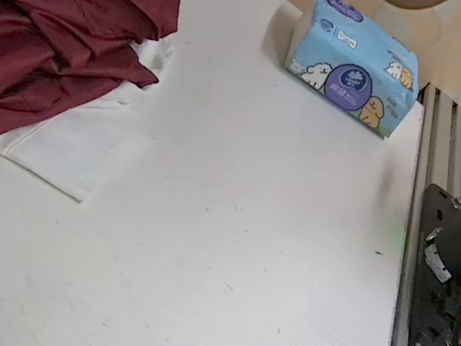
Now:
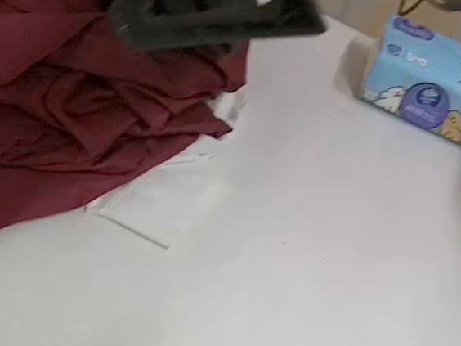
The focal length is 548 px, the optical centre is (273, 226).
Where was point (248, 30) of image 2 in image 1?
moved
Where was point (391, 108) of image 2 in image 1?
[316, 84]
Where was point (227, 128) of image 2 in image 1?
[153, 78]
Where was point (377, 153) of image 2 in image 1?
[299, 128]
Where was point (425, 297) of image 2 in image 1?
[339, 278]
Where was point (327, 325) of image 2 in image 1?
[246, 299]
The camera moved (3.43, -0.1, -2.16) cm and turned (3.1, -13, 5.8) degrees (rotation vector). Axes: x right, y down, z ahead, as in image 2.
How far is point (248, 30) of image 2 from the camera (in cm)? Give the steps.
Same point in image 1: it moved, so can't triangulate
Estimated depth ≈ 23.7 cm
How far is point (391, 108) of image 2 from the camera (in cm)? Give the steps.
Same point in image 1: (316, 84)
Lens distortion: small, but non-square pixels can throw off triangulation
Estimated depth ≈ 57.0 cm
